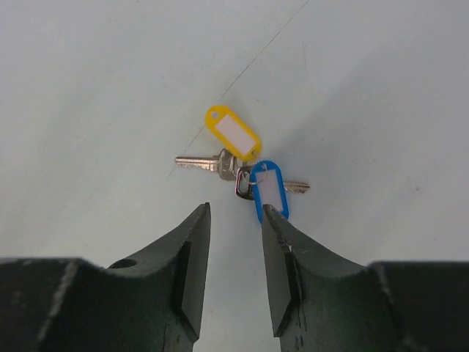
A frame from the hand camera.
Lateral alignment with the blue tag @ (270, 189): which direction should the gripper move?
right
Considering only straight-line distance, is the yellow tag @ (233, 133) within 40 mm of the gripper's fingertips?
No
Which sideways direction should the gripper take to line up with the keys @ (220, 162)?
left
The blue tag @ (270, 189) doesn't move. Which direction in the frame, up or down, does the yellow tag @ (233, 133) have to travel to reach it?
down
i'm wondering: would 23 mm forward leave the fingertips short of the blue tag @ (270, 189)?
Yes
